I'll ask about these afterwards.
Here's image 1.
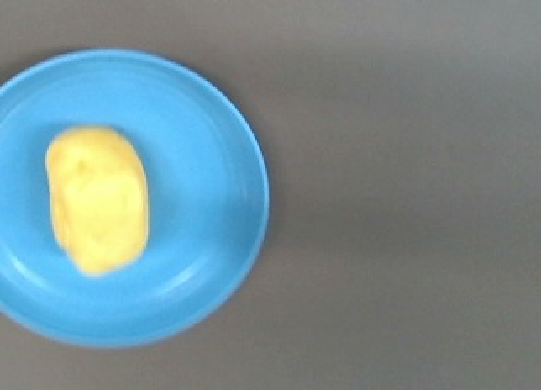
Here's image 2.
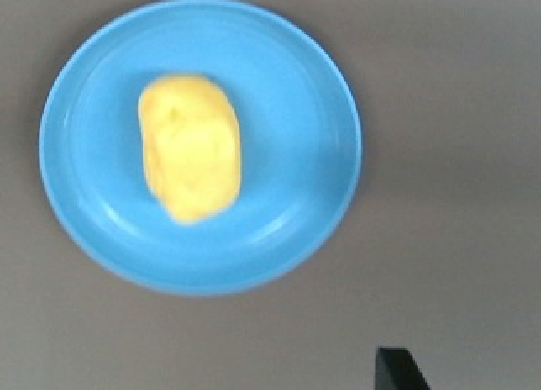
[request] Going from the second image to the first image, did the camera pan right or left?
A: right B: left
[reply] A
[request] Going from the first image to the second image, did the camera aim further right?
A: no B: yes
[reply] A
